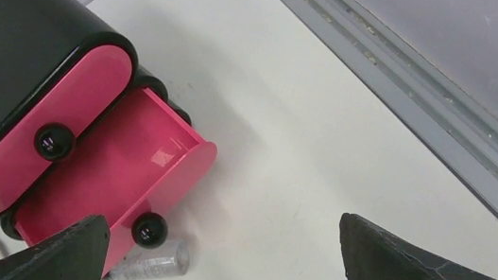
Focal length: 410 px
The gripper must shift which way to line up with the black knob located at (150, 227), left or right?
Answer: left
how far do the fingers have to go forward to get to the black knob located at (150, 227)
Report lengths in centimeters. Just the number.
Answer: 9.5
